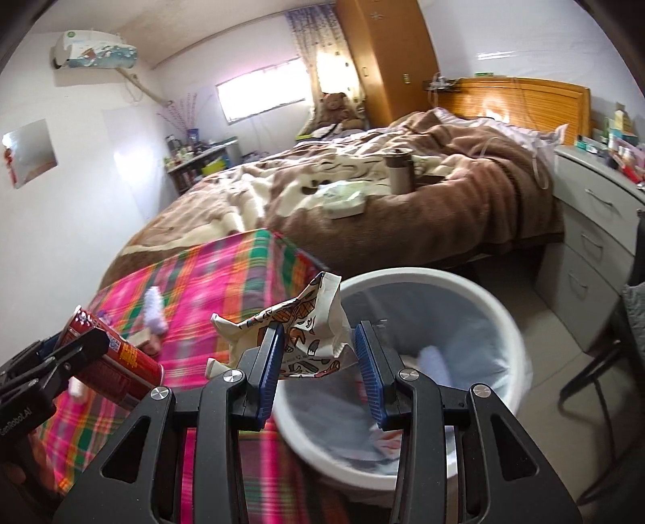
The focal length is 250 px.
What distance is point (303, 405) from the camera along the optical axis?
0.221 metres

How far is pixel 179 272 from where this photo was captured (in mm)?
444

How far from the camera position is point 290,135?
2373mm

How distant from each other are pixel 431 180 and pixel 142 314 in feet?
2.597

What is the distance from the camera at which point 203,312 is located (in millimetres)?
324

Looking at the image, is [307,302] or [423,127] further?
[423,127]

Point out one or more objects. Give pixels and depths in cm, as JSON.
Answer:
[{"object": "crumpled printed wrapper", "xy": [298, 337], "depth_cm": 11.0}]

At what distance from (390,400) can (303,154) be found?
148.0cm

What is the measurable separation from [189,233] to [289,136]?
207.2cm

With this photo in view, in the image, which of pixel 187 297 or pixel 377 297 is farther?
pixel 187 297

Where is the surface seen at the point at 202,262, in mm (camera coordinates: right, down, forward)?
(-220, -11, 448)

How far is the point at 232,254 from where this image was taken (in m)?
0.438

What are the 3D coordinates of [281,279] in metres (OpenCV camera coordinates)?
(-0.058, 0.019, 0.411)

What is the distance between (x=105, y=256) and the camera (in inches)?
48.36

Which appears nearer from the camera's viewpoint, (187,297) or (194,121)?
(187,297)

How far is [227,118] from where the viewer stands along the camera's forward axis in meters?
2.208

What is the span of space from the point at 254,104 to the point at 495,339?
2.796m

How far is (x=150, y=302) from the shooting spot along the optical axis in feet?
1.077
